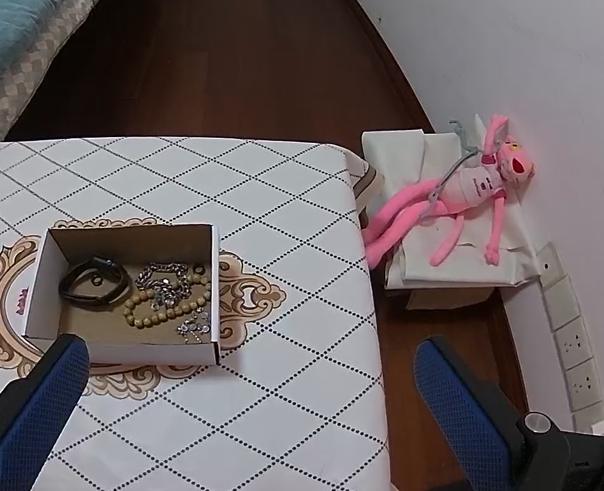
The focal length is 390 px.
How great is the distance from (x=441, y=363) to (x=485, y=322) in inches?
37.47

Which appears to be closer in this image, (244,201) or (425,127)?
(244,201)

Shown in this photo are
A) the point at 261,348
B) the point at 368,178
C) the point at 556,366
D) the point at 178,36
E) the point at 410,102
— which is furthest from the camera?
the point at 178,36

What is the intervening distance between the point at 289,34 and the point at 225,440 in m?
1.679

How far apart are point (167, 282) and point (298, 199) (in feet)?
0.631

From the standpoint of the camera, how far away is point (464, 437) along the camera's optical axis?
0.272 ft

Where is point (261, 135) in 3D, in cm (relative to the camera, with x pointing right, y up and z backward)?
(-12.3, 34.1, -118.3)

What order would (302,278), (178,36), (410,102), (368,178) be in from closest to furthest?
(302,278)
(368,178)
(410,102)
(178,36)

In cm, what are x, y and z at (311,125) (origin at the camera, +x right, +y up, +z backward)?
(3.6, 39.1, -124.5)

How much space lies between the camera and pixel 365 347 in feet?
1.296

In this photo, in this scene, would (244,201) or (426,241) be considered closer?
(244,201)

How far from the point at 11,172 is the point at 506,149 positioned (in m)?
0.906

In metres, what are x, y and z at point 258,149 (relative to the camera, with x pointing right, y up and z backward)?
(-0.058, 0.131, -0.524)

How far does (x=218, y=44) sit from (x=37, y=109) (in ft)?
2.554

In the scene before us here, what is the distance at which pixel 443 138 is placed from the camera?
92.8 cm

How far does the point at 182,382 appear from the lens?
0.346 metres

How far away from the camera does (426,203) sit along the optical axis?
0.822 metres

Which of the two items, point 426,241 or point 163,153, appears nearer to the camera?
point 163,153

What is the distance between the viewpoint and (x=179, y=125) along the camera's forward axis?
3.792 ft

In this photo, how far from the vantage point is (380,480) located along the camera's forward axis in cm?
32.1

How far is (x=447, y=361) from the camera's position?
9.7 centimetres

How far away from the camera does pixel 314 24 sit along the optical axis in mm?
1670

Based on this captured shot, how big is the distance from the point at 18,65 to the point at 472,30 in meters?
1.104
